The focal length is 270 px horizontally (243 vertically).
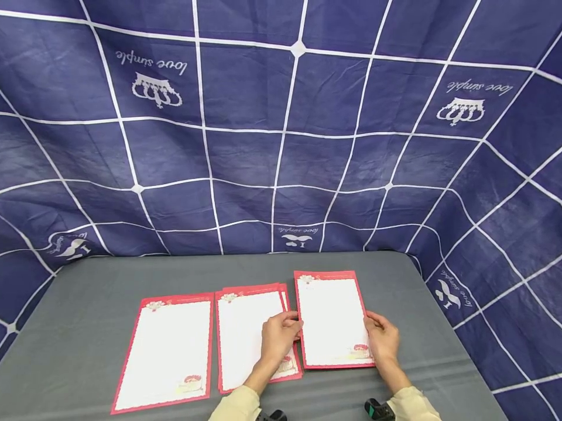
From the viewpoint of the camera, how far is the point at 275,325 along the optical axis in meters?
0.548

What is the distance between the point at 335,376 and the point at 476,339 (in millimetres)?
344

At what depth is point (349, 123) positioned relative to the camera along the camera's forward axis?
0.533 m

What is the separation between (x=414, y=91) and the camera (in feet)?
1.737

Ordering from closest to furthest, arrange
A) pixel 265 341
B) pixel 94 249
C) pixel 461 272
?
pixel 265 341 → pixel 461 272 → pixel 94 249

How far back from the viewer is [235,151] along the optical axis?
1.843 ft

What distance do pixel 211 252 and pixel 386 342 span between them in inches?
20.39

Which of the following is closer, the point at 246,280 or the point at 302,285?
the point at 302,285

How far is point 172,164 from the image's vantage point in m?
0.591

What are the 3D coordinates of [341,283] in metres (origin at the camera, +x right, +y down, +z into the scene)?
(0.161, 0.216, 0.705)

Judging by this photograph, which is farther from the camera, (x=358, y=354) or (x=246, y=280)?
(x=246, y=280)

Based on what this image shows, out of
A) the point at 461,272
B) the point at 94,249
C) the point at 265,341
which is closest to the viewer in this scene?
the point at 265,341

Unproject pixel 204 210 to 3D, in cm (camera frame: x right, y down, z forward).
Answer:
(-19.1, 0.0, 68.3)

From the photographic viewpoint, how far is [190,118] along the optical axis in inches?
19.92

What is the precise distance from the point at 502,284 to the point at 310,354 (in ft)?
1.402

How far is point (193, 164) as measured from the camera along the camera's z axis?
2.002 feet

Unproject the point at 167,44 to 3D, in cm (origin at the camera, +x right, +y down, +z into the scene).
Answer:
(-16.7, -27.1, 40.7)

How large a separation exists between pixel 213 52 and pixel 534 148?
0.572 m

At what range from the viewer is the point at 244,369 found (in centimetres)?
56.9

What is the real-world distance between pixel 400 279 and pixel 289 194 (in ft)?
1.503

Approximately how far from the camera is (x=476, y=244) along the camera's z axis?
0.584 meters

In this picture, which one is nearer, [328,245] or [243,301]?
[243,301]

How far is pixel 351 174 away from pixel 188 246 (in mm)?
486
